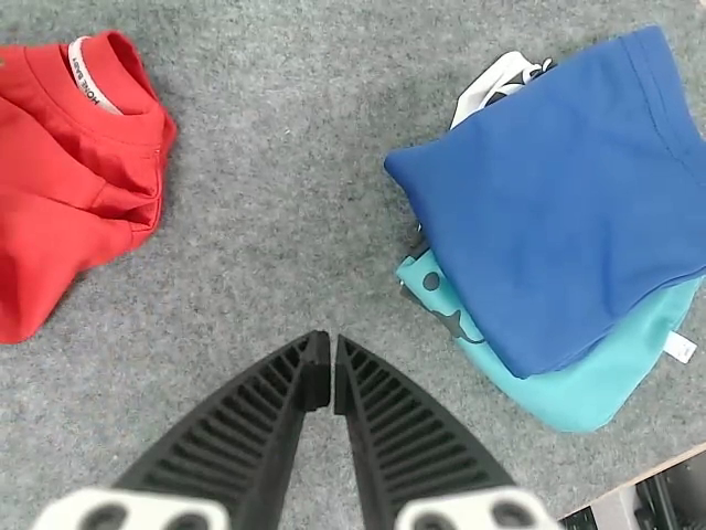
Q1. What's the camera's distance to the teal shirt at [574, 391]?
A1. Roughly 26.4 centimetres.

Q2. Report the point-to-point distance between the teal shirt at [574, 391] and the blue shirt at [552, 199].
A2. Roughly 10.3 centimetres.

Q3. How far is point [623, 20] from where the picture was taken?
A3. Roughly 35.3 centimetres.

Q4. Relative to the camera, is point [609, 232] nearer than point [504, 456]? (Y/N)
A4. Y.

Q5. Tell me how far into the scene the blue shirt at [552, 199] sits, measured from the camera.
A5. Roughly 26.8 centimetres.

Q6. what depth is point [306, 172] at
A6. Roughly 29.6 centimetres.

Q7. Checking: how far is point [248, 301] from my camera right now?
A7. Roughly 28.4 centimetres.

